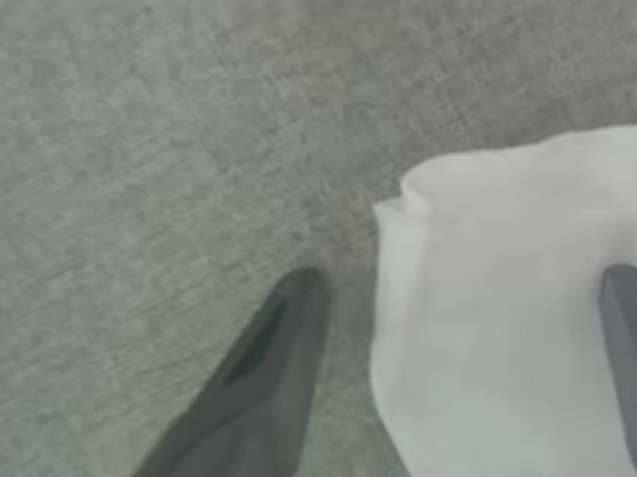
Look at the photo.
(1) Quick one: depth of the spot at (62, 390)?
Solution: 11.0 centimetres
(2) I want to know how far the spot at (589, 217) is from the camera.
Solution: 8.9 centimetres
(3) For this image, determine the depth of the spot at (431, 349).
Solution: 9.7 centimetres
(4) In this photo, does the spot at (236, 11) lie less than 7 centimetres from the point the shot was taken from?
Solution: no
